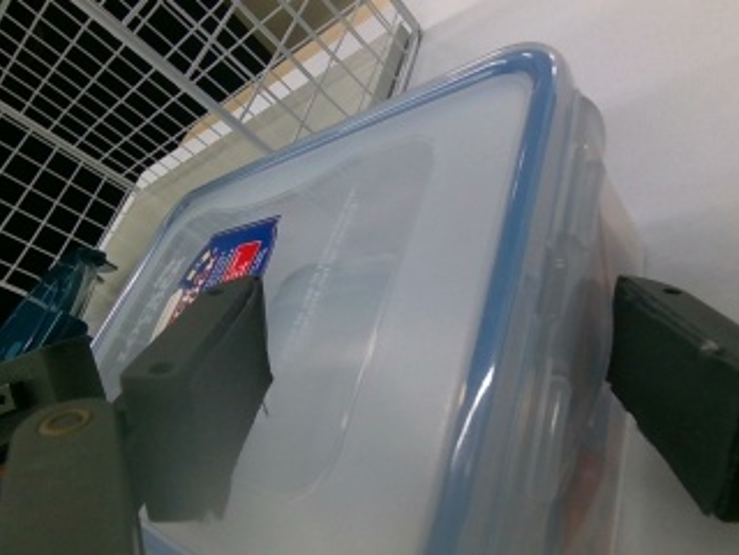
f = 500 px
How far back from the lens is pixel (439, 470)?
70 millimeters
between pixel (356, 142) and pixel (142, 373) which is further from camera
pixel (356, 142)
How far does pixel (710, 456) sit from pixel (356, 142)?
126 millimeters
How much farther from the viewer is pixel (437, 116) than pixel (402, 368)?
41 millimeters
